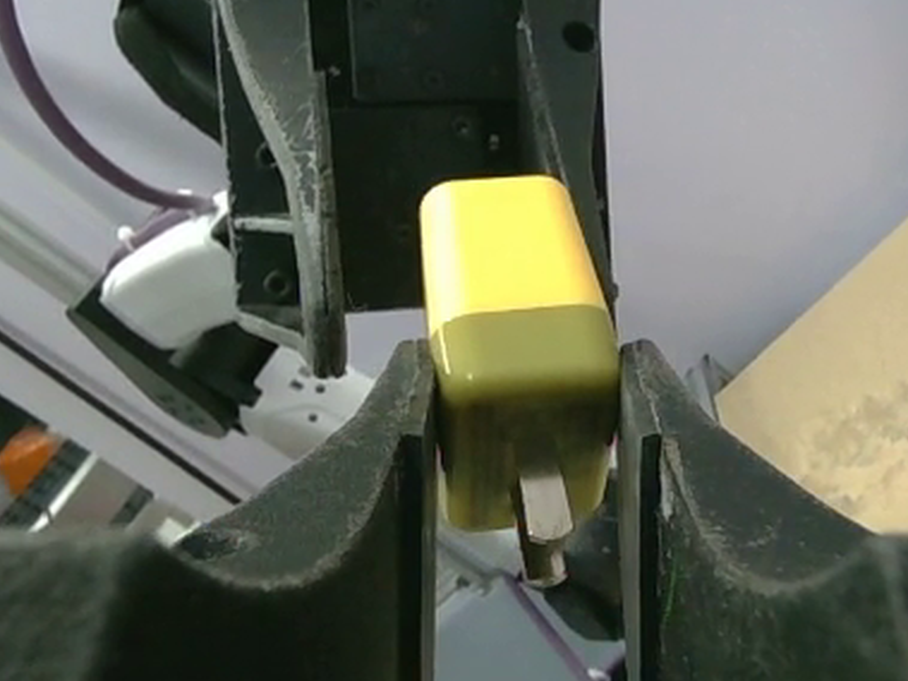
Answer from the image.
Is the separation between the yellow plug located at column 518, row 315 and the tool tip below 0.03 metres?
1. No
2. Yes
2

